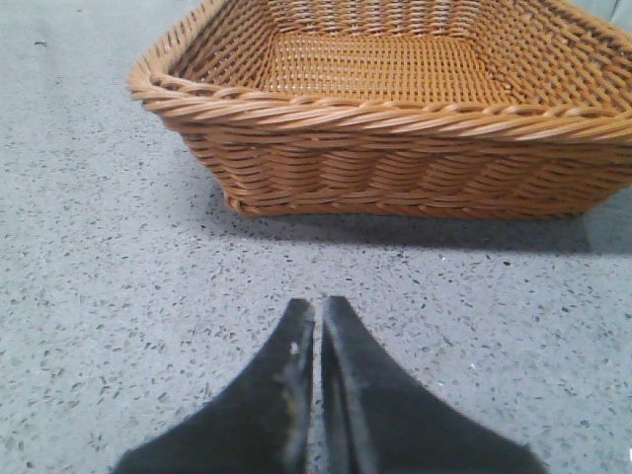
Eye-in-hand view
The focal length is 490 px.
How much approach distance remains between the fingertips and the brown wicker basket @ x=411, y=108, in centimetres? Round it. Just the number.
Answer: 8
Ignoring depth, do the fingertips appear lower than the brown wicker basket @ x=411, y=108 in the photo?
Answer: yes
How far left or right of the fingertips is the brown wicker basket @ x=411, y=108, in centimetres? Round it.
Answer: right by 4
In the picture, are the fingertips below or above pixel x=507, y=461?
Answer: above
